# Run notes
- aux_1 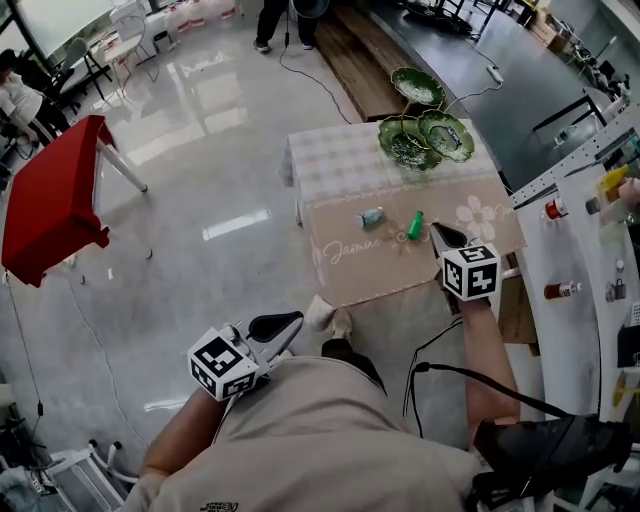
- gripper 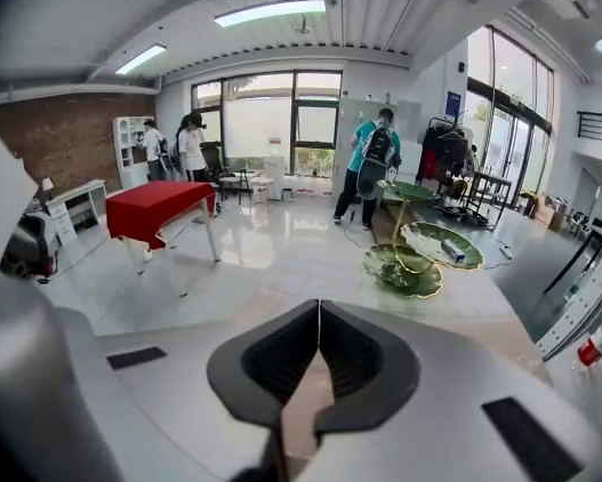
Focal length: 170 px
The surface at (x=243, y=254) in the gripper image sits 1.9 m from the camera.
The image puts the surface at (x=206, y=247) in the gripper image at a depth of 1.9 m.
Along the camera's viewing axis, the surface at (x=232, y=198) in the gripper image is 3.4 m out.
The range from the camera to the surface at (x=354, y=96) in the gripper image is 2.3 m.
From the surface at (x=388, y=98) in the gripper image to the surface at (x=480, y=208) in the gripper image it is 2.7 m.
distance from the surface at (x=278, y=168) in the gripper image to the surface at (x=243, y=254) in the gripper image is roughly 1.8 m
